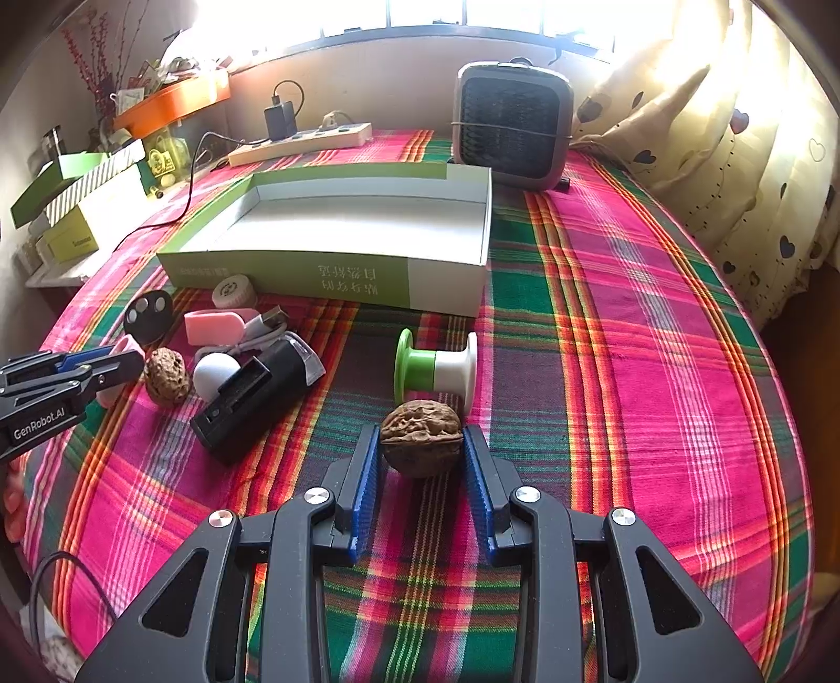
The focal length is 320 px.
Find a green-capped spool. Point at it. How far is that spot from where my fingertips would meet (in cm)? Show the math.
Where the fingertips would meet: at (420, 442), depth: about 12.9 cm
Green-capped spool: at (415, 363), depth: about 12.5 cm
Forward = object depth - fingertip depth = 12.5 - 12.9 = -0.4 cm
Right of the fingertips: about -0.2 cm
Down from the fingertips: about -3.2 cm
Straight-line distance = sqrt(forward^2 + right^2 + down^2) = sqrt((-0.4)^2 + (-0.2)^2 + (-3.2)^2) = 3.2 cm
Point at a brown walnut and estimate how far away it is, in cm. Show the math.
Position in the image: (421, 437)
Edge pixels: (380, 438), (462, 438)
Size in pixels = 462 - 380 = 82 px
Real size: about 2.9 cm
Depth = focal length * real size / size in pixels = 320 * 2.9 / 82 = 11.3 cm
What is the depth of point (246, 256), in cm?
16.8
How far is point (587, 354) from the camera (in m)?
0.156
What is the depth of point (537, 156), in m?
0.250
